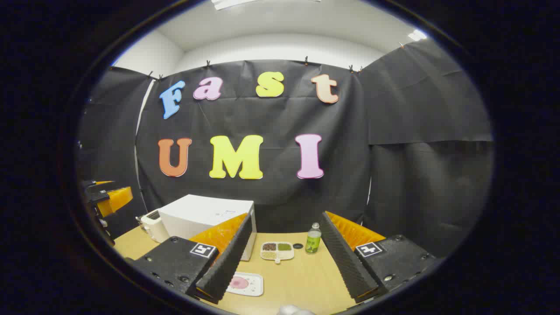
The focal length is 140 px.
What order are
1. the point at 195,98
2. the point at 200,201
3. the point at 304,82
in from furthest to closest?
the point at 304,82 → the point at 195,98 → the point at 200,201

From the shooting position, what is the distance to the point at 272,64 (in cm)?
89.3

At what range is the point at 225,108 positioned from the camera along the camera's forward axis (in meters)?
0.848

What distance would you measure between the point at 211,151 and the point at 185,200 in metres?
0.384

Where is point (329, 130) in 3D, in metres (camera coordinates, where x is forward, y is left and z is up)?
(0.884, -0.316, 0.230)

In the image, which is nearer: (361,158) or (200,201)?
(200,201)

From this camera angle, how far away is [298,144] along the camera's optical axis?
90.3 cm

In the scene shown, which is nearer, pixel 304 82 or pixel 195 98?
pixel 195 98

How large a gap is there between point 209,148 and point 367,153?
1080mm

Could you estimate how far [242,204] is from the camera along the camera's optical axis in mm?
665

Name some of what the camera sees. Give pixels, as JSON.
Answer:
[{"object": "wooden table", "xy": [306, 275]}]

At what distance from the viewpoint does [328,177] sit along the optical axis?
2.949ft

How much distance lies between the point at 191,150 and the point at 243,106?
1.592ft

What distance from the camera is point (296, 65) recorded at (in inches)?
35.58

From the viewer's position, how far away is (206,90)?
0.788 m

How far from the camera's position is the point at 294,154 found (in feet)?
2.954

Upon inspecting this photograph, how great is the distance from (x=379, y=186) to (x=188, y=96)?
1489 millimetres

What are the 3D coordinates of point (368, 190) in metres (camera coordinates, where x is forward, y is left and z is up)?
(0.873, -0.629, -0.247)
